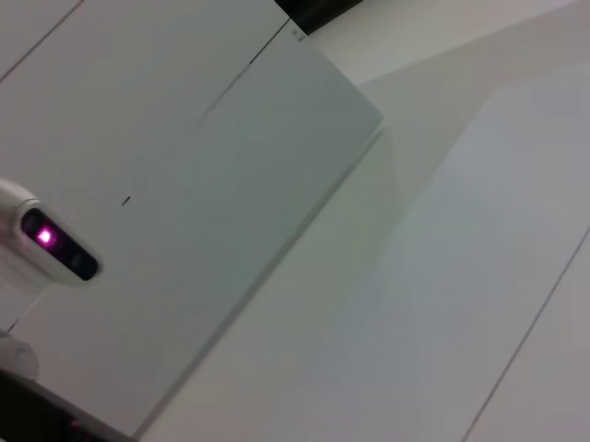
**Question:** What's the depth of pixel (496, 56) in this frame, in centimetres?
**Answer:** 97.6 centimetres.

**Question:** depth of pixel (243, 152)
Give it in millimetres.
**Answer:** 1027 millimetres.

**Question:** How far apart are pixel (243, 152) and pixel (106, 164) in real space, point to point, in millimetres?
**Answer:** 240 millimetres.

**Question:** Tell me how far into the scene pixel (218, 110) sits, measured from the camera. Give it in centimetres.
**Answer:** 100.7 centimetres.

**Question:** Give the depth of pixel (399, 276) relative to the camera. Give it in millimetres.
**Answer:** 753 millimetres.

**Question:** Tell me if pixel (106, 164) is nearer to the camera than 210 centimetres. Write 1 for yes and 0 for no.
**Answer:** 1

